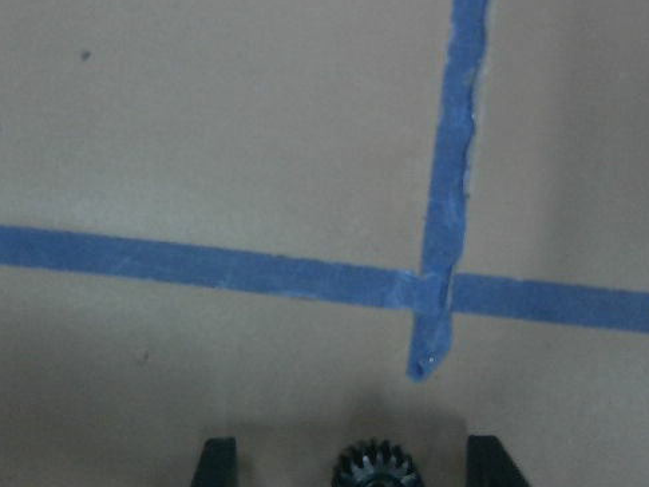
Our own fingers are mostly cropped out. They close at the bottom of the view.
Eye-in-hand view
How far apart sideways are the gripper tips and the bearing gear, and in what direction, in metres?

0.006 meters right.

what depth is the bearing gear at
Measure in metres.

Approx. 0.151 meters.

